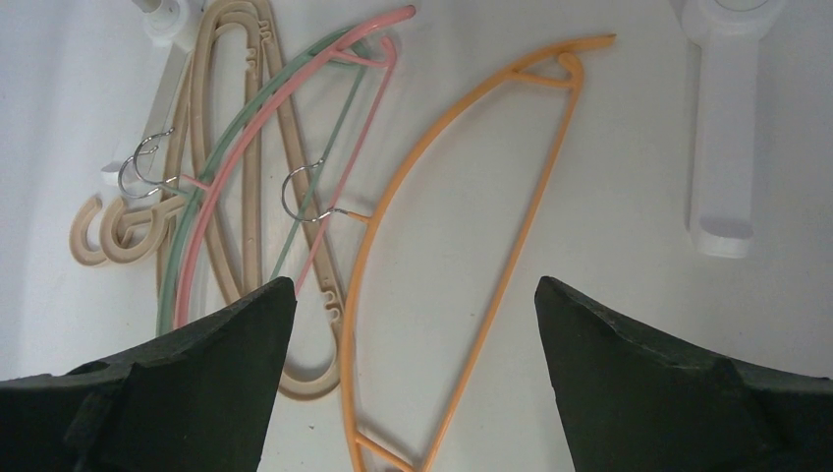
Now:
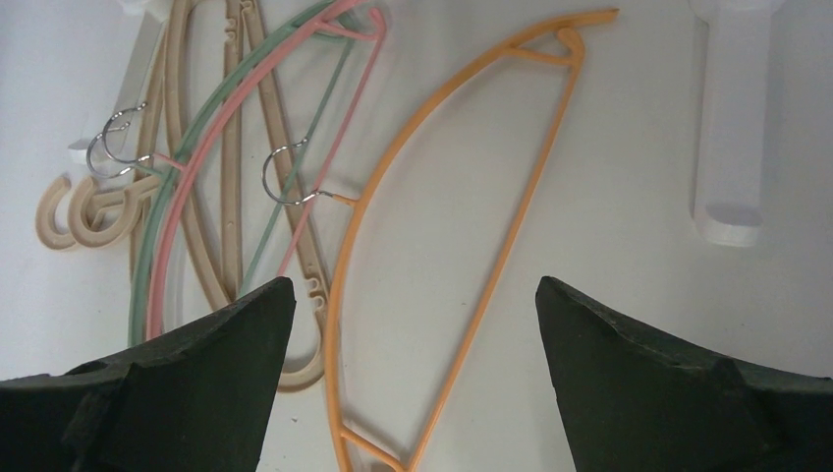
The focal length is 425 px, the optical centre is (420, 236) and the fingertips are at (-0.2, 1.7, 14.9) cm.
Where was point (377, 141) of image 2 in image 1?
[389, 161]
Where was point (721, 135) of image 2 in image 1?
[713, 152]
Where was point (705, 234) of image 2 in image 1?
[700, 247]
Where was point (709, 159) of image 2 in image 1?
[703, 176]
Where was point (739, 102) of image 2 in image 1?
[730, 121]
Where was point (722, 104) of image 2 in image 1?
[714, 123]
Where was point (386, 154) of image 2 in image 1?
[397, 174]
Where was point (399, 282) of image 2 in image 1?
[410, 295]
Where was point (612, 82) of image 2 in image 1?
[610, 102]
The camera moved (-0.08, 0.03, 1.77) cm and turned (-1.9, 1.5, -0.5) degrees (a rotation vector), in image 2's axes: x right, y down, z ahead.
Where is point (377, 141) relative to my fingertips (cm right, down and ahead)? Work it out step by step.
In image 1: (389, 161)
Lens distortion: small
With the camera's turn undone = (389, 161) rotated by (1.9, -1.5, 0.5) degrees = (378, 146)
Parallax in y = 146 - 141 = 5 px, too small to triangulate
Estimated depth ≈ 34.0 cm
Right of the camera = (x - centre x) × depth / focal length = (377 - 420) × 34.0 / 425 = -3.4 cm
Down from the camera = (y - centre y) × depth / focal length = (141 - 236) × 34.0 / 425 = -7.6 cm
From the fingertips = (right, down, depth) - fingertips = (-3.4, -7.6, 34.0) - (-0.2, 1.7, 14.9) = (-3.2, -9.3, 19.1) cm
If I closed now, would that point be between the fingertips? no
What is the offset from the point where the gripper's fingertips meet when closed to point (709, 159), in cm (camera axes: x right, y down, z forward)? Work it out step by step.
In image 1: (703, 176)
Lens distortion: small
With the camera's turn undone = (703, 176) rotated by (1.9, -1.5, 0.5) degrees = (689, 165)
Parallax in x = 689 - 709 = -20 px
Pixels from centre = 689 - 420 = 269 px
Depth = (focal length × move right - pixels from centre × move ahead) / parallax = (425 × (-0.08) - 269 × 1.77) / (-20) = (-34 - 476.13) / (-20) = -510.13 / (-20) = 25.5 cm
Right of the camera ≈ 17.6 cm
Down from the camera ≈ -4.6 cm
From the fingertips = (right, down, depth) - fingertips = (17.6, -4.6, 25.5) - (-0.2, 1.7, 14.9) = (17.8, -6.3, 10.6) cm
If I closed now, would that point be between the fingertips? no
